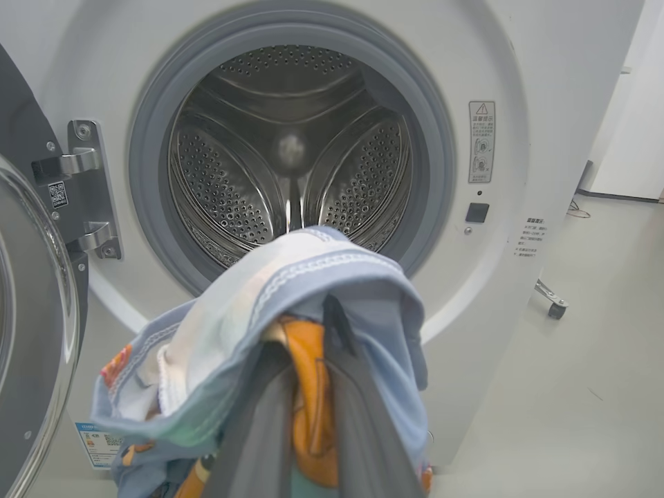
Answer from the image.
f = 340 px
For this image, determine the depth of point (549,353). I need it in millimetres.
953 mm
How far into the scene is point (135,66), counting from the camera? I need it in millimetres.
268 mm
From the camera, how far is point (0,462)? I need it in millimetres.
180 mm
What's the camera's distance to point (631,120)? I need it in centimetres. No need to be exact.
244 cm
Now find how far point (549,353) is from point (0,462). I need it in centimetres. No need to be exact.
111 cm
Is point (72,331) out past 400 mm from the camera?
nope
